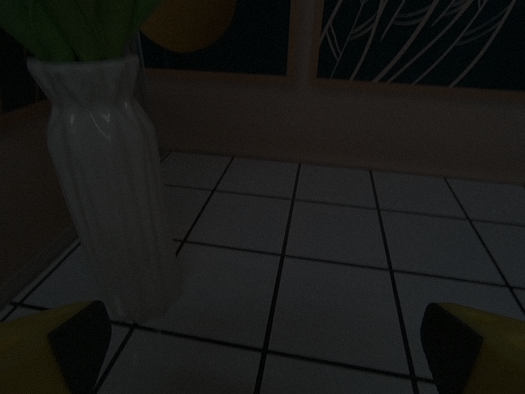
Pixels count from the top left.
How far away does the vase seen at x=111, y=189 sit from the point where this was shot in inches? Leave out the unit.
7.2
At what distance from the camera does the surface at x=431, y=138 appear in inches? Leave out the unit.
18.1
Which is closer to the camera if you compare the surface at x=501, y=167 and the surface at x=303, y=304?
surface at x=303, y=304
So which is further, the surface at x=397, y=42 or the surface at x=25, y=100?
surface at x=397, y=42
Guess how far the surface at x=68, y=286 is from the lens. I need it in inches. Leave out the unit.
10.8
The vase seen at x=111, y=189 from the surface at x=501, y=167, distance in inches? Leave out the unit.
20.1
